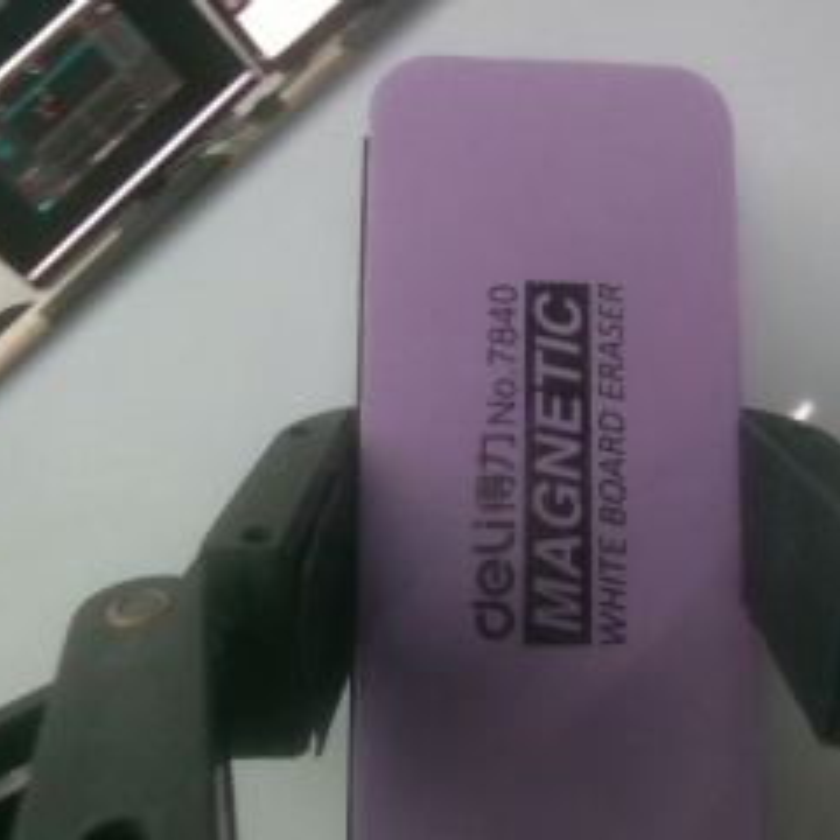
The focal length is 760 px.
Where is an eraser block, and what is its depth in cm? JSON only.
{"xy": [558, 719], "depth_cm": 8.5}
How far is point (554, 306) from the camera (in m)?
0.090
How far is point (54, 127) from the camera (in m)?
1.201
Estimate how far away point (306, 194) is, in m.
0.133
